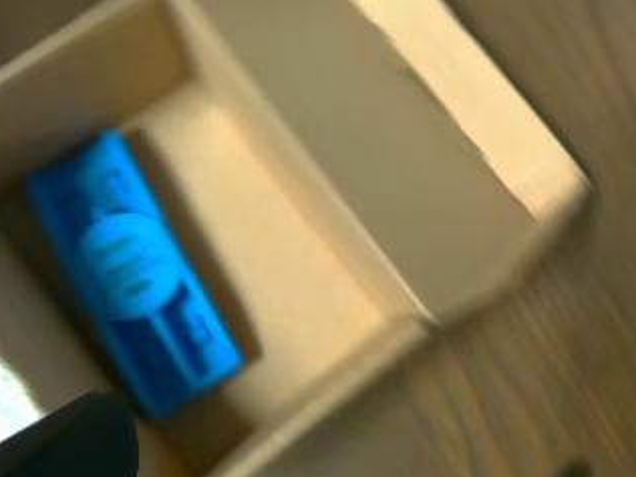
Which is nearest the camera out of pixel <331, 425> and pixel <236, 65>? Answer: pixel <236, 65>
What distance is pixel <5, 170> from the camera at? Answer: 338 mm
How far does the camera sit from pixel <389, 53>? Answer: 369 mm
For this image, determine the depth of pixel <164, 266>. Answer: 342 mm
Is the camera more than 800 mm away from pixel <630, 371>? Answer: no
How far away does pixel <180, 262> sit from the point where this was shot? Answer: 345 mm
